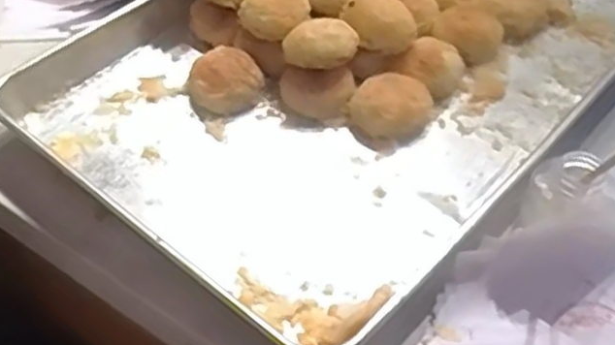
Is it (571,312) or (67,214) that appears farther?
(67,214)

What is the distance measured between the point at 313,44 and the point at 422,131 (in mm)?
125

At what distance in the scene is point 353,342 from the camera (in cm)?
48.4

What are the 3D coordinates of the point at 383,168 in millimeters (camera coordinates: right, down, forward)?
(66, -4, 648)

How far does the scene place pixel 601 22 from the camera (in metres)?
0.77

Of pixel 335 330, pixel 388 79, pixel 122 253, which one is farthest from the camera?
pixel 388 79

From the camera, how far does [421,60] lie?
0.70 meters

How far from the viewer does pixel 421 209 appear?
0.61 m

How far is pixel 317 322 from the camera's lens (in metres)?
0.54

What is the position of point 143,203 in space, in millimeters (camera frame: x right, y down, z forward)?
(-137, 26, 622)

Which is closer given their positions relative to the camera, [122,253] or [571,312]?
[571,312]

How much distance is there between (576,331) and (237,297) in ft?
0.82

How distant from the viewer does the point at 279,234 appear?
0.59 metres

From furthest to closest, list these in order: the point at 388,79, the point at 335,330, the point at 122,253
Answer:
the point at 388,79 → the point at 122,253 → the point at 335,330

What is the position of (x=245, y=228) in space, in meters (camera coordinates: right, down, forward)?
(-0.050, 0.045, 0.600)

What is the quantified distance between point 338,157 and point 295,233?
9.1 cm

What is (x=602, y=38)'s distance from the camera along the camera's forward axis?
0.76m

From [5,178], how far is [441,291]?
38.4 cm

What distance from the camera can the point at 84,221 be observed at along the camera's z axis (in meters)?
0.62

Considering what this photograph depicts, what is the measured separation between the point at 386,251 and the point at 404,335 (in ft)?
0.23

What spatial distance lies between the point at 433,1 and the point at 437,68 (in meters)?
0.10

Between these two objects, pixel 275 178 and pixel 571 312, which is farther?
pixel 275 178

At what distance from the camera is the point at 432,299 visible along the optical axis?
21.61 inches
